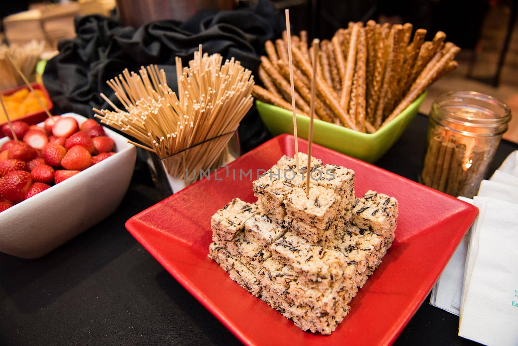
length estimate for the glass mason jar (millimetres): 116
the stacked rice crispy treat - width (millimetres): 156
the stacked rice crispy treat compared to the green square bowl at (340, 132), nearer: stacked rice crispy treat
